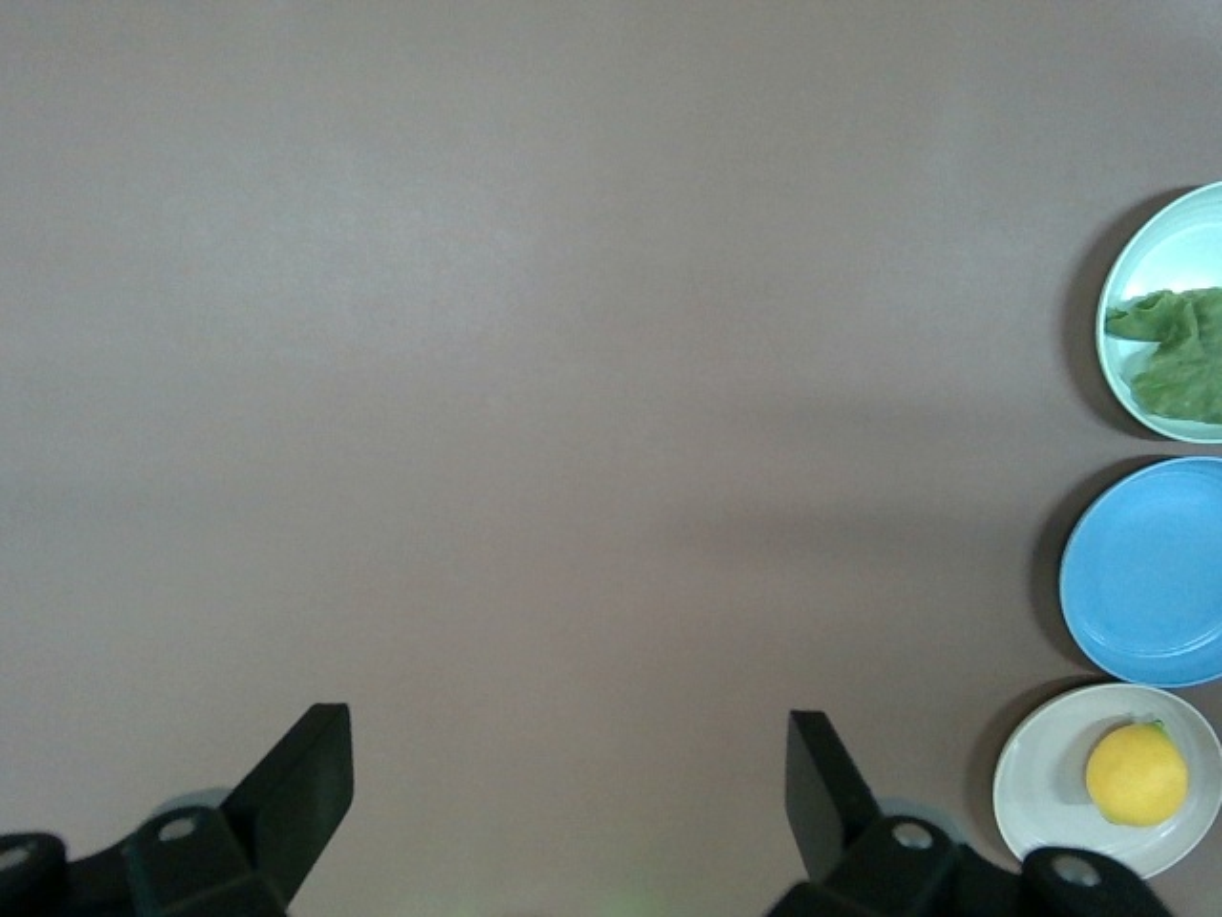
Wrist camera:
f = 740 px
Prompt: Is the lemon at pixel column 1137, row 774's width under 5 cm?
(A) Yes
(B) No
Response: (B) No

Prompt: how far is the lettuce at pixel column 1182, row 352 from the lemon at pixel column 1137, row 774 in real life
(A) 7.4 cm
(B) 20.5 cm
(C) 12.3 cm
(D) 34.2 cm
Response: (D) 34.2 cm

